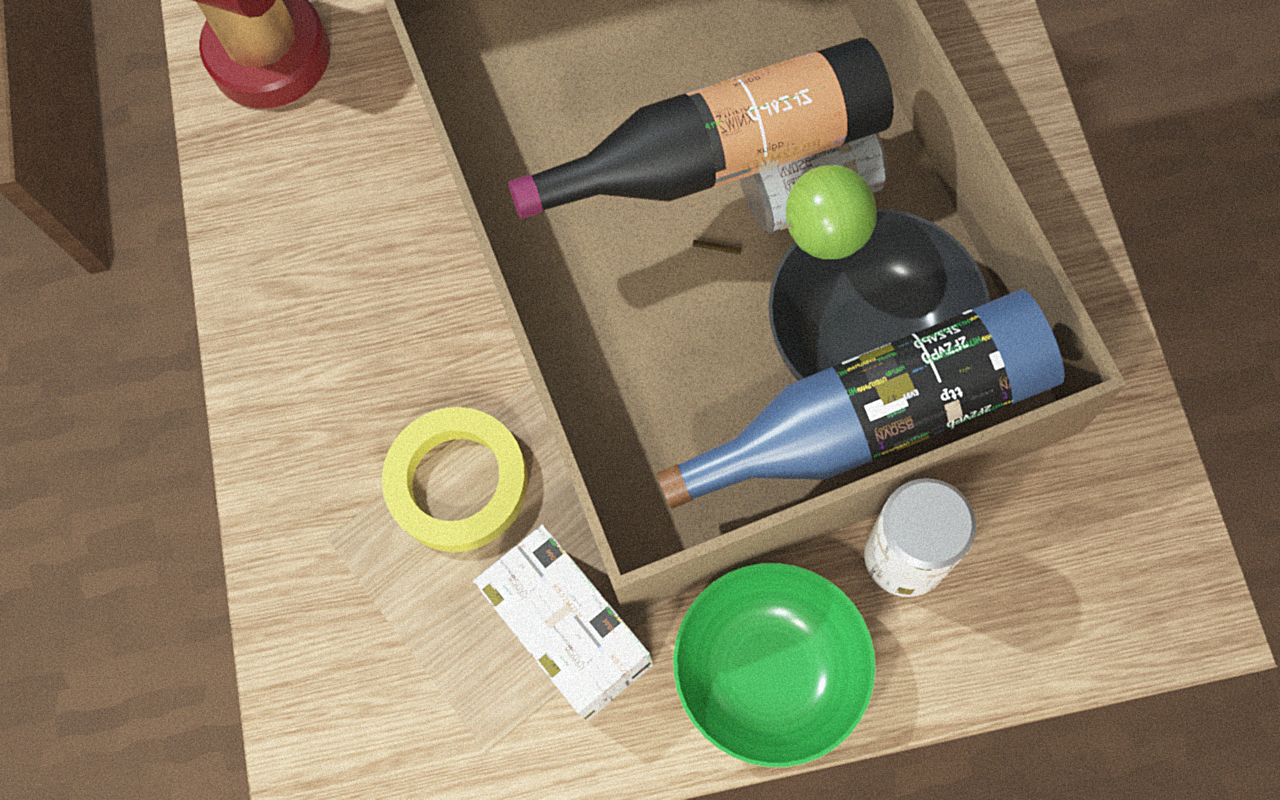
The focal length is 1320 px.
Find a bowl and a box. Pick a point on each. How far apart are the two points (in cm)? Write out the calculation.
Bowl: at (774, 665), depth ≈ 102.3 cm
Box: at (564, 622), depth ≈ 96.8 cm
Offset across the image ≈ 16.6 cm
Depth offset = 102.3 - 96.8 = 5.5 cm
Total distance = √(offset across the image² + depth offset²) = √(16.6² + 5.5²) = 17.5 cm
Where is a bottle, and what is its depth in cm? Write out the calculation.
Pixel: (726, 131)
Opposite edges: (513, 200), (888, 78)
Size in the image = √((888 - 513)² + (200 - 78)²) = 394 px
True size ≈ 30.4 cm
Distance = focal length · true size / size in the image = 1320 · 30.4 / 394 = 101.8 cm
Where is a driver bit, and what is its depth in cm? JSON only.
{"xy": [717, 247], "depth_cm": 112.9}
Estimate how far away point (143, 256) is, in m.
2.135
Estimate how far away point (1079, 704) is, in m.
1.007
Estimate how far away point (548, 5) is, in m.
1.219
